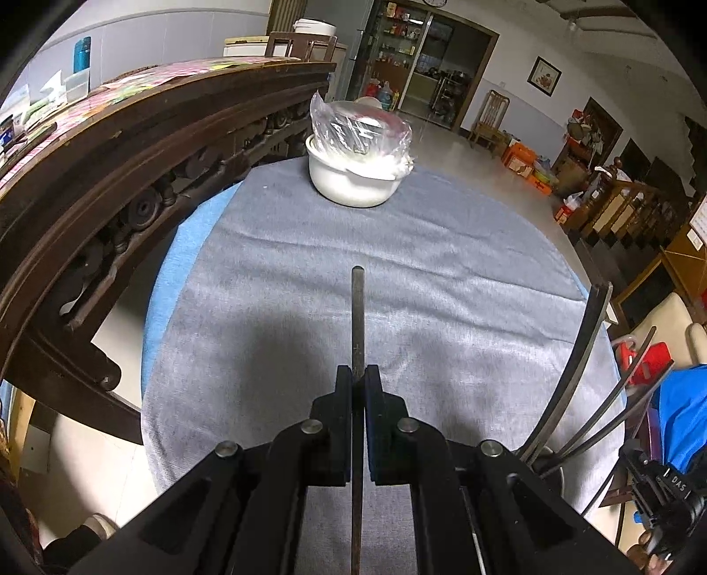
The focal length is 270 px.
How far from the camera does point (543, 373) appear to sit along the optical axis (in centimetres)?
32.2

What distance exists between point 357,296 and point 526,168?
4386 millimetres

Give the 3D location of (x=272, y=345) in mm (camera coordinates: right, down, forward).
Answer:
(-81, 41, 262)

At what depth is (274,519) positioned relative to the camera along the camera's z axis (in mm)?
43

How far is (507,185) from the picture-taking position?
8.748 feet

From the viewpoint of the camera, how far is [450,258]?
0.412 meters

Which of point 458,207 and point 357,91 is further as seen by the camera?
point 357,91

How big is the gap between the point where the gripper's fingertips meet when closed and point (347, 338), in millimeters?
156

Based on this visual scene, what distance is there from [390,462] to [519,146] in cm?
457.2

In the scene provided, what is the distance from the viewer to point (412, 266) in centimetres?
37.8

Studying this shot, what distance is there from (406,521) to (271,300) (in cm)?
26.5

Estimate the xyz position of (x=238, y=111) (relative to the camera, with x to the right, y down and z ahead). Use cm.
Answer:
(-19.2, -32.3, 34.0)

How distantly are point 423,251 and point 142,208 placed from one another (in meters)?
0.409

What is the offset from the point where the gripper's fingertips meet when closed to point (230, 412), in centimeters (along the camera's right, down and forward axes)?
(-11.0, 6.2, 8.2)

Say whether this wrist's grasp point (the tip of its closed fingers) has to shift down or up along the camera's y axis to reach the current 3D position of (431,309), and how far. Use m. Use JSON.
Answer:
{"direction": "up", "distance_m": 0.028}

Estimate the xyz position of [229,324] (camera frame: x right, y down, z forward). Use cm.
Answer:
(-12.9, 2.1, 26.2)

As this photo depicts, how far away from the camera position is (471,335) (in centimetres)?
32.8

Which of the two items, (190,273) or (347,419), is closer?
(347,419)

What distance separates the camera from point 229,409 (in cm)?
21.3

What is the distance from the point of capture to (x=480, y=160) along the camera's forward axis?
116.07 inches

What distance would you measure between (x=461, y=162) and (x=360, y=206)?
2.891 meters

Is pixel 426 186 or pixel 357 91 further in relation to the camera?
pixel 357 91

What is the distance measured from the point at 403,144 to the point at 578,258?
2916 millimetres

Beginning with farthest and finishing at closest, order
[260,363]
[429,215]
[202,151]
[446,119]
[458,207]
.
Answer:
[446,119] → [458,207] → [429,215] → [202,151] → [260,363]

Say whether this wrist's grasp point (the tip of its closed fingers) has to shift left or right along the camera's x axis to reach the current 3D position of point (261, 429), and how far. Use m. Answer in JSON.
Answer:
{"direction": "left", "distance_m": 0.080}

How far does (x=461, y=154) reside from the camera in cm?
285.1

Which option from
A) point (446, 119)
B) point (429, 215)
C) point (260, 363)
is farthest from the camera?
point (446, 119)
